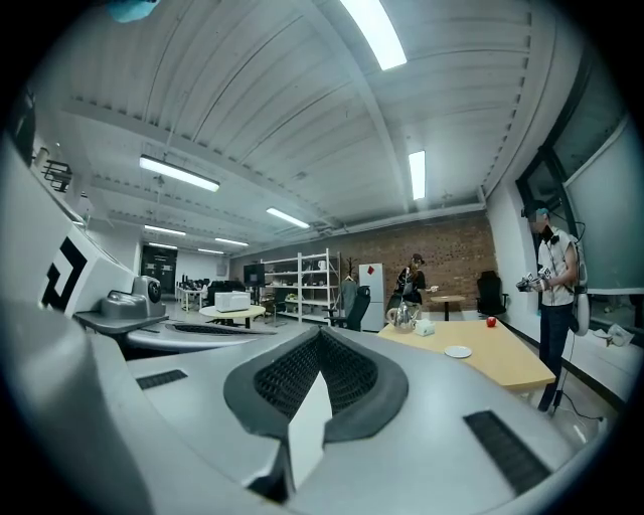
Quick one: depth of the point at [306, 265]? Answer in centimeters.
464 cm
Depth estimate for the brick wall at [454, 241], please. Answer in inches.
106 in
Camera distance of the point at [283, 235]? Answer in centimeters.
479 cm
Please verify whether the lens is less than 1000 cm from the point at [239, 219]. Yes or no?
yes
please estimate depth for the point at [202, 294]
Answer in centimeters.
476 cm
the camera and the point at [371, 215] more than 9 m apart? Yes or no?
no
